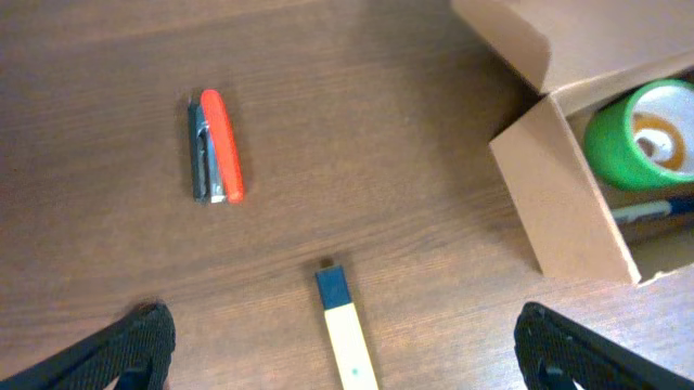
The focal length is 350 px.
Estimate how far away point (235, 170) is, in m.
0.311
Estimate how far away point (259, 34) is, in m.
0.356
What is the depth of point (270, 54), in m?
0.352
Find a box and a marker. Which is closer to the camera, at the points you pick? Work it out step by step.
Box: pixel (589, 48), depth ≈ 25.4 cm
Marker: pixel (350, 351), depth ≈ 29.2 cm
Compare the depths: 25.4 < 29.2
Answer: box
